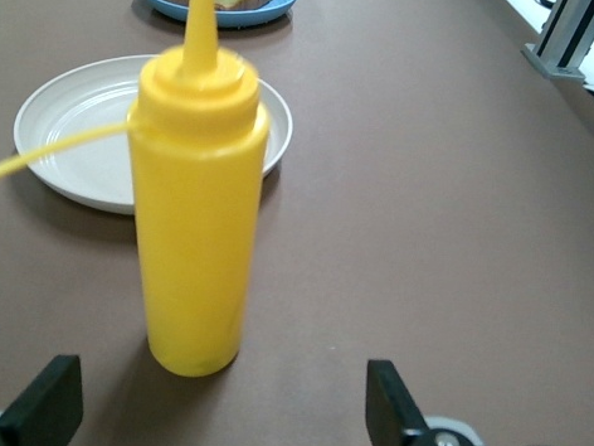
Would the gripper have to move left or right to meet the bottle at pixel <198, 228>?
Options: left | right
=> left
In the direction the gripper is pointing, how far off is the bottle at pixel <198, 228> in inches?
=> 0.4 in
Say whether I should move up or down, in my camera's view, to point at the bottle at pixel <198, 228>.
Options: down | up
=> up
